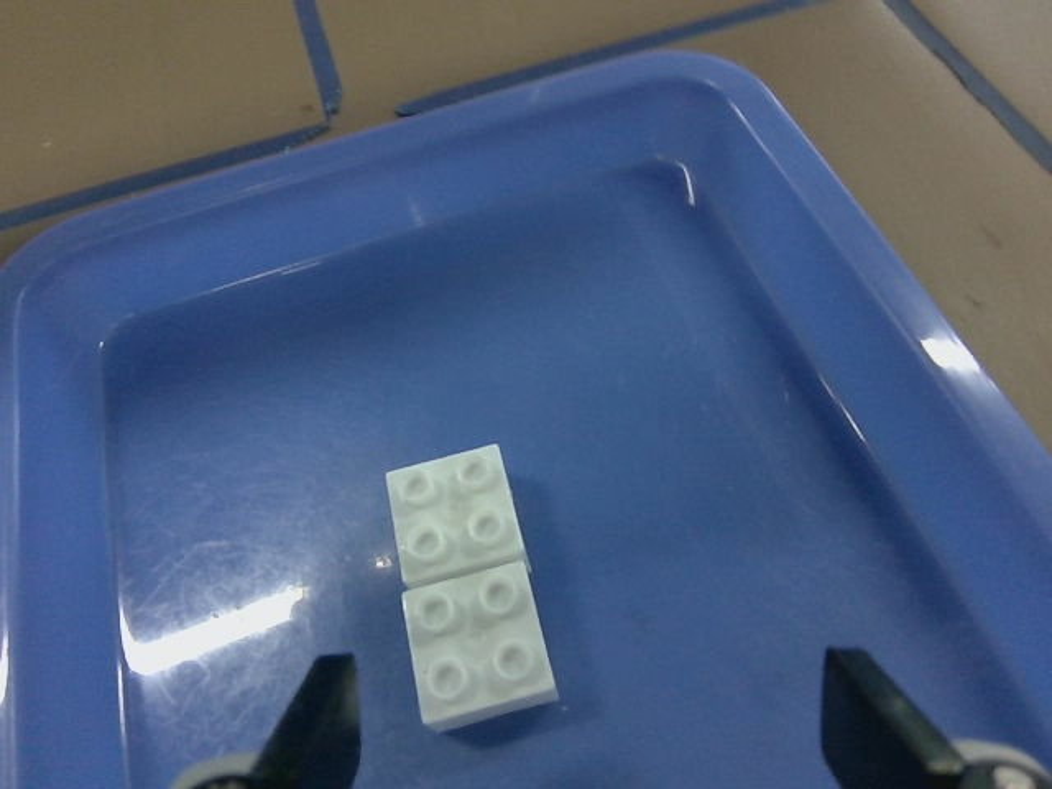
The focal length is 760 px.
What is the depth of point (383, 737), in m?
0.20
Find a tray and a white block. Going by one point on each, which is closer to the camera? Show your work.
Tray: at (609, 272), depth ≈ 26.4 cm
White block: at (472, 625), depth ≈ 18.8 cm
Depths: 18.8 < 26.4
Closer to the camera: white block
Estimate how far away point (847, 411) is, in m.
0.23
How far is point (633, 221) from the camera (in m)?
0.27
